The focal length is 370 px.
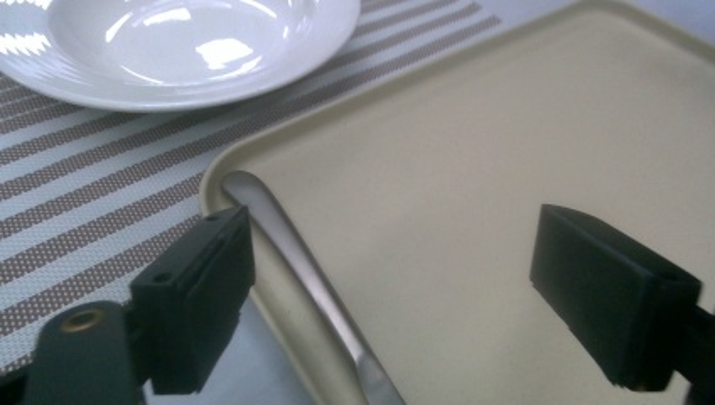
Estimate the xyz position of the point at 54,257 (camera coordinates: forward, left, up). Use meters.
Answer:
(0.155, 0.130, -0.023)

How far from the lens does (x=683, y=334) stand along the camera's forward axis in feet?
0.208

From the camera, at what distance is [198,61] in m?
0.229

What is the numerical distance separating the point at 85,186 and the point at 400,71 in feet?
0.640

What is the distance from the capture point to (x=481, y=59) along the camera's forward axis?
0.261 metres

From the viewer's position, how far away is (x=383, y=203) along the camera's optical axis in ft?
0.615

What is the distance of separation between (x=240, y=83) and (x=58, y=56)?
0.097 meters

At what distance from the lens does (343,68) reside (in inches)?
9.62

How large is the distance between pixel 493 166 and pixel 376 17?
0.156 m

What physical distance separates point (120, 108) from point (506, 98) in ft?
0.733

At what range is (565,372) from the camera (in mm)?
151

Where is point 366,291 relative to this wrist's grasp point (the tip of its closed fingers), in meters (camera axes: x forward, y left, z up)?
(0.048, 0.006, -0.032)

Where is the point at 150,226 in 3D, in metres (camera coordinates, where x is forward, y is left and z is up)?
(0.168, 0.095, -0.011)

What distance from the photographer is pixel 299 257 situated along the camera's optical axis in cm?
16.6

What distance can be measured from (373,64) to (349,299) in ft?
0.540

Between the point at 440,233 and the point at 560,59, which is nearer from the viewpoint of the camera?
the point at 440,233

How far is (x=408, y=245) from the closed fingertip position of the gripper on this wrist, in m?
0.065

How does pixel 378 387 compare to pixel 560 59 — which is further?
pixel 560 59

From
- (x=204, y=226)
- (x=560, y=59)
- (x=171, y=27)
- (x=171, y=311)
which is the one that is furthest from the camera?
(x=560, y=59)

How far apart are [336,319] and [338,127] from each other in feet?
0.356

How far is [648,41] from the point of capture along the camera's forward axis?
30.4 centimetres

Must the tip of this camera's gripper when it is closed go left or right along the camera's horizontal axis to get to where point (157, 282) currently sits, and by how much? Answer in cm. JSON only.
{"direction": "left", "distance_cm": 4.4}

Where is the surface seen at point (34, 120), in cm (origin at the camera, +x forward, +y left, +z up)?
(19.6, 17.5, 4.4)

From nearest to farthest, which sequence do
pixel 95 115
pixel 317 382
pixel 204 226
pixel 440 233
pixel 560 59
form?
pixel 204 226
pixel 317 382
pixel 440 233
pixel 95 115
pixel 560 59

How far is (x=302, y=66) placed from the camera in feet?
0.639

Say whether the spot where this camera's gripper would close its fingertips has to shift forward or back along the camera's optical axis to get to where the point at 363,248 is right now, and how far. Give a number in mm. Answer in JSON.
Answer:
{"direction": "forward", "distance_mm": 59}

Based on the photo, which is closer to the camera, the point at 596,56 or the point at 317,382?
the point at 317,382
